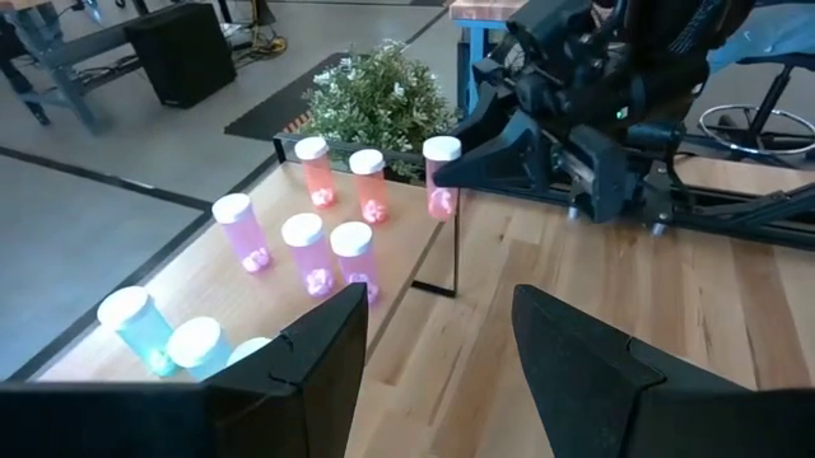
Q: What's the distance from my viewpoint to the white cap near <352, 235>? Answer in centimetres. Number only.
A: 26.6
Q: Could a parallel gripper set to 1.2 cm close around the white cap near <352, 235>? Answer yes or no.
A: No.
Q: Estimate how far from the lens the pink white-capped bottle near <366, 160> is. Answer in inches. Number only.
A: 13.1
